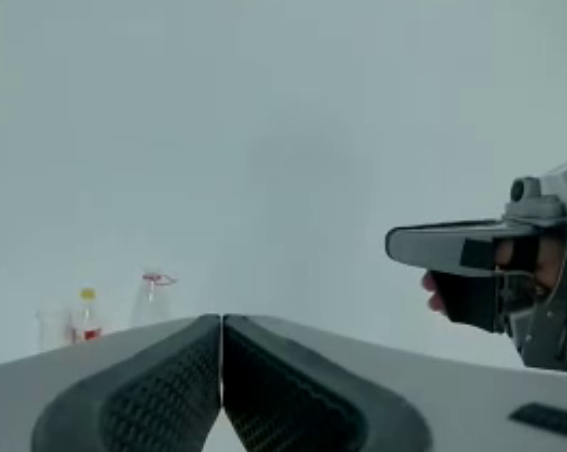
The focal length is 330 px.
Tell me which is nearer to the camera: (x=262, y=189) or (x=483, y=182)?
(x=262, y=189)

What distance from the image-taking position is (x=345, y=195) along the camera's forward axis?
0.77m

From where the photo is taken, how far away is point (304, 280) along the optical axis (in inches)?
29.77

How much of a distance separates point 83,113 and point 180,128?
241 millimetres

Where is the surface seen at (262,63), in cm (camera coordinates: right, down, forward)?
(-4.0, -38.9, 72.1)

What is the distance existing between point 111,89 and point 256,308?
0.61m

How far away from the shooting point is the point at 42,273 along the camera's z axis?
0.62m

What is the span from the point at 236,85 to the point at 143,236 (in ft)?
1.35

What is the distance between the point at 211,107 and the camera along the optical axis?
2.287 ft

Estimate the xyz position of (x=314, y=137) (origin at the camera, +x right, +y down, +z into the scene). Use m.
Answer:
(0.077, -0.205, 0.751)

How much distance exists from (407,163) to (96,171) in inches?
29.50

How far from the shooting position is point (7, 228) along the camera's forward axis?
0.60 m

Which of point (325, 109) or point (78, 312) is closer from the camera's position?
point (78, 312)

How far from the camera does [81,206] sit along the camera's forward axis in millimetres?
640

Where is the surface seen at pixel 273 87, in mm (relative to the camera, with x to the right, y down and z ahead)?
(-16, -326, 728)

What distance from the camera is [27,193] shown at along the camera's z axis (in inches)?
23.97

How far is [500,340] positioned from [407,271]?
0.40 meters

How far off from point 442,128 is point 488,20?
0.46 meters

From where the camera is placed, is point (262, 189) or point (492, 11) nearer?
point (262, 189)

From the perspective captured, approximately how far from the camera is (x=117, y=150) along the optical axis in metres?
0.65

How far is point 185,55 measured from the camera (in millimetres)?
680
